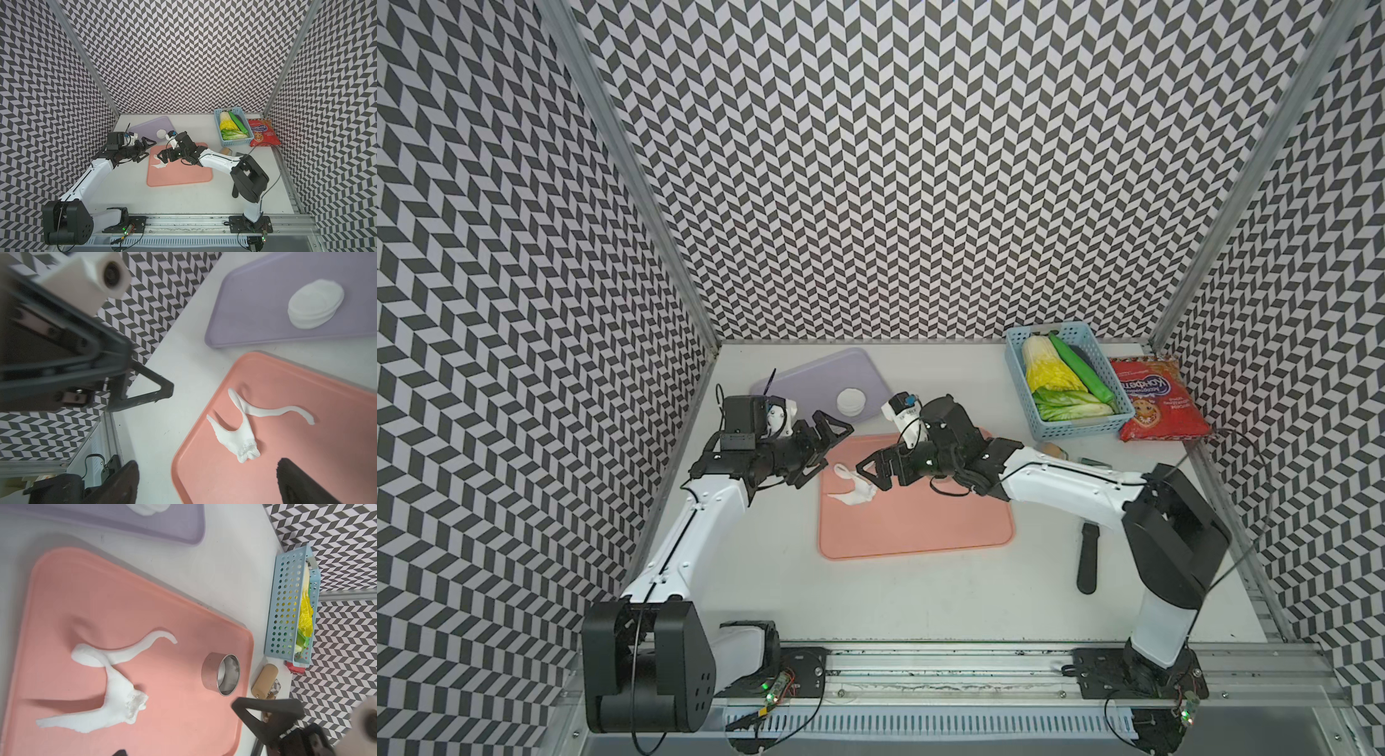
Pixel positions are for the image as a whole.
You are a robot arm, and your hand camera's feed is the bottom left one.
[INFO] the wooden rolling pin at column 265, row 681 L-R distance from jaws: 15.6 centimetres right
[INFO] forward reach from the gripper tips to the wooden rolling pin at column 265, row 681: 34.7 centimetres
